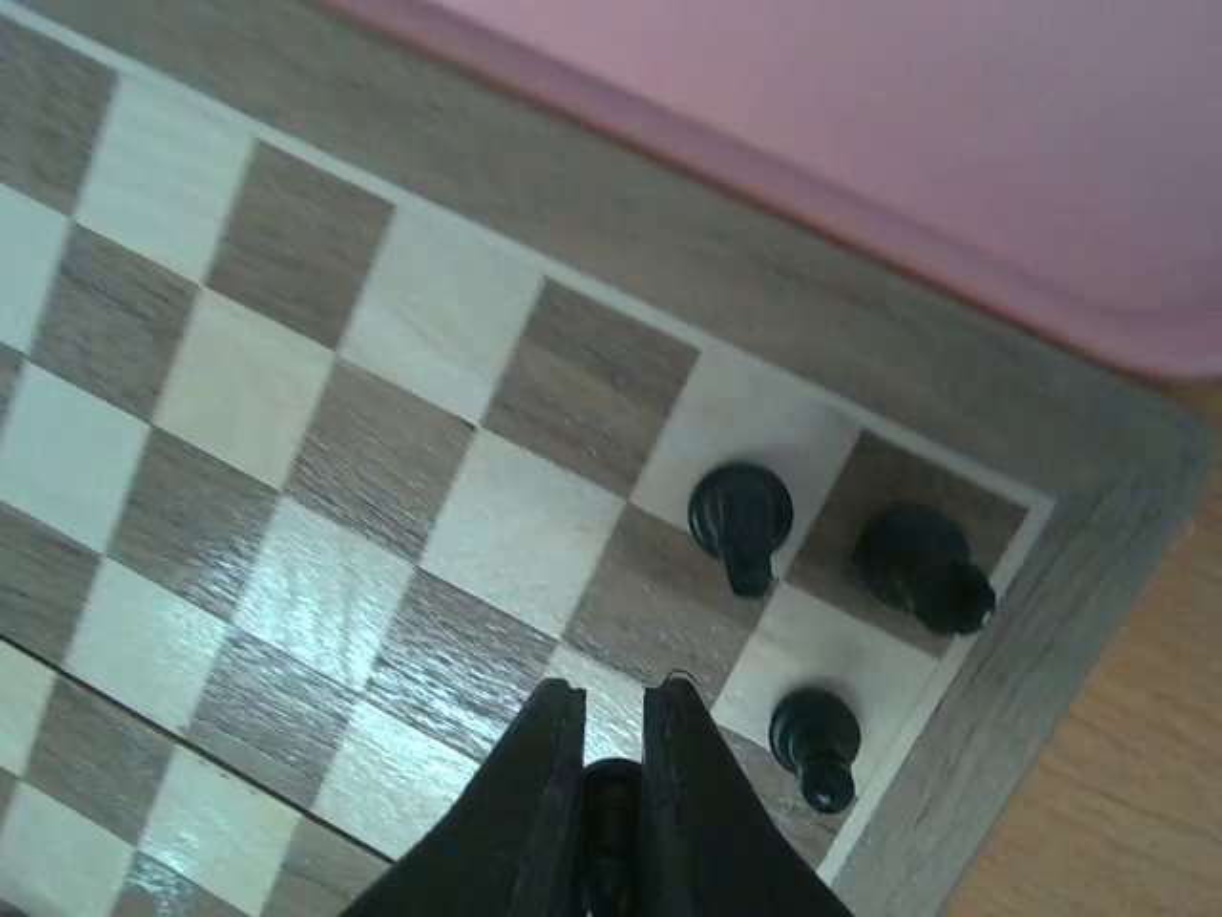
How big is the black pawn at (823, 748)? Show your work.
Actual size ≈ 1.9 cm
Edges: (787, 698), (854, 791)
Apparent size = √((854 − 787)² + (791 − 698)²) = 115 px
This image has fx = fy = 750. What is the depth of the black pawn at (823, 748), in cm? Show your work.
Depth = focal length × actual size / apparent size = 750 × 1.9 / 115 = 12.4 cm
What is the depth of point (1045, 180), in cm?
13.7
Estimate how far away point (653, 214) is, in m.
0.129
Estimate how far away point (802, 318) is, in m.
0.127
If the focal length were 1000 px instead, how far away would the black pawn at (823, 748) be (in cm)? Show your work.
Depth = focal length × actual size / apparent size = 1000 × 1.9 / 115 = 16.5 cm
